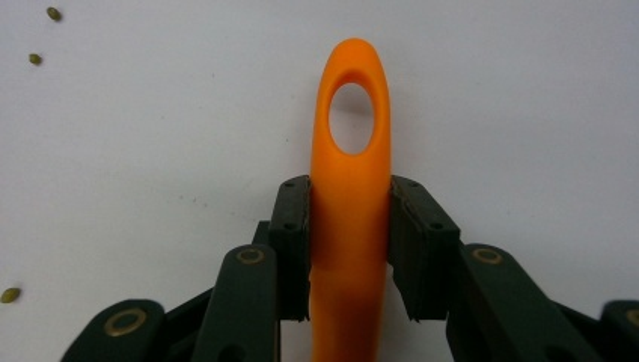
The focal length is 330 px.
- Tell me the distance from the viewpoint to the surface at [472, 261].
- 2.6 in
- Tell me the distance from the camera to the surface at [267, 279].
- 2.4 in
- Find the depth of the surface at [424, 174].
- 4.7 in
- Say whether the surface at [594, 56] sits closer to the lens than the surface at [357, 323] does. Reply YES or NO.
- NO
